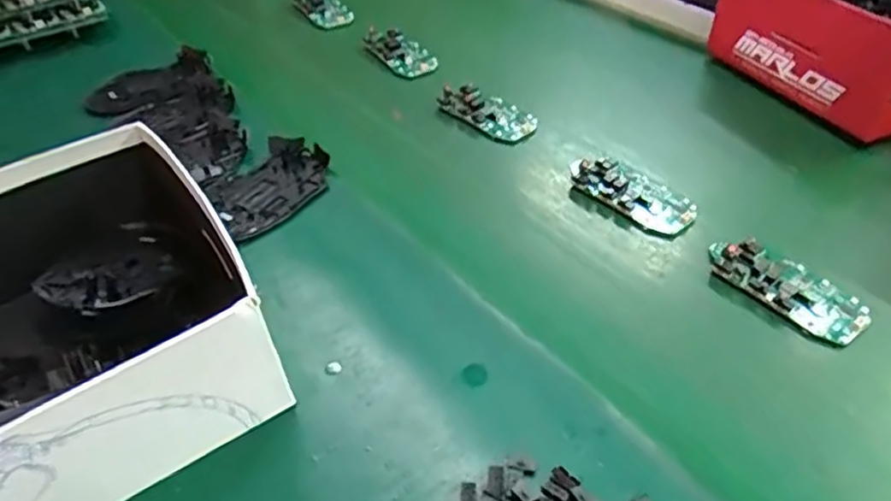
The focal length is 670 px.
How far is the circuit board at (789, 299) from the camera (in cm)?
41.8
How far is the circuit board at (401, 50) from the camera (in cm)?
67.2
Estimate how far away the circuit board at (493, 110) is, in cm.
58.3
